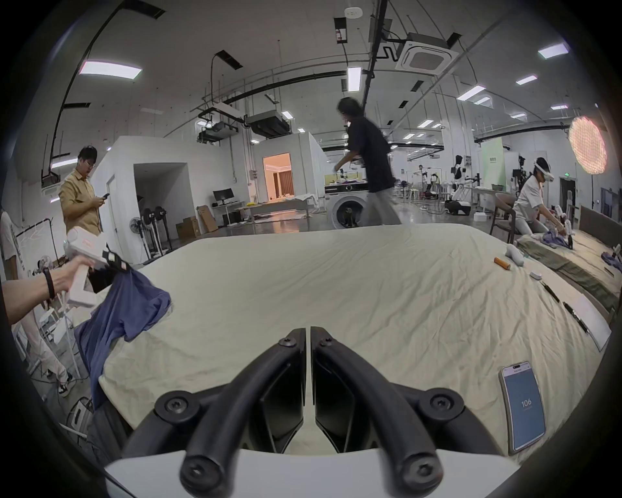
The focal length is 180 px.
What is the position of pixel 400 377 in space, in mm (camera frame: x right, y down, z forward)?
(132, 190, 209)

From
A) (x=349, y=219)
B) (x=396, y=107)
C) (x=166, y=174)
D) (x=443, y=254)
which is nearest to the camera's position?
(x=443, y=254)

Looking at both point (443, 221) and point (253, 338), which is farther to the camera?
point (443, 221)

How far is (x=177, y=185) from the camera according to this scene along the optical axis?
15.389ft

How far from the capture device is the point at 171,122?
205.85 inches

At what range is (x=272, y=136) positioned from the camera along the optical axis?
20.217ft

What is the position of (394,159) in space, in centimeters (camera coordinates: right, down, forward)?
(374.8, -406.9, 712.1)

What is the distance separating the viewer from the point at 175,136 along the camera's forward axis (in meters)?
6.14

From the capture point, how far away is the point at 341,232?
1.03 meters

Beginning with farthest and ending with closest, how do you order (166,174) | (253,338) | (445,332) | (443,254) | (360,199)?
(166,174) → (360,199) → (443,254) → (253,338) → (445,332)

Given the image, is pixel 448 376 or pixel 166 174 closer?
pixel 448 376

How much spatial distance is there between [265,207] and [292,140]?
18.289 ft

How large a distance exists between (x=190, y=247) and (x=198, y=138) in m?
6.45

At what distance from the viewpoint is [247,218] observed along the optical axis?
6.54 meters

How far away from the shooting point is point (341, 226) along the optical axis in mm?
2215

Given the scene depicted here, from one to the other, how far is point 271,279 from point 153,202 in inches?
288.39

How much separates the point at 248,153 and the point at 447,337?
769.7cm

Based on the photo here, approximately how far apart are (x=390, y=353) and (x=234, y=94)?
8437 mm

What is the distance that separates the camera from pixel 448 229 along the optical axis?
0.85 meters

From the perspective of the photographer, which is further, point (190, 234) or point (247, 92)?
point (190, 234)

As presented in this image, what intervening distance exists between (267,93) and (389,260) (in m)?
8.72

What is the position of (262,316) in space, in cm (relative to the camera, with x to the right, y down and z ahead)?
(-11.1, 15.5, 39.7)

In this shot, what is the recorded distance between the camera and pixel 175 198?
4.84 meters
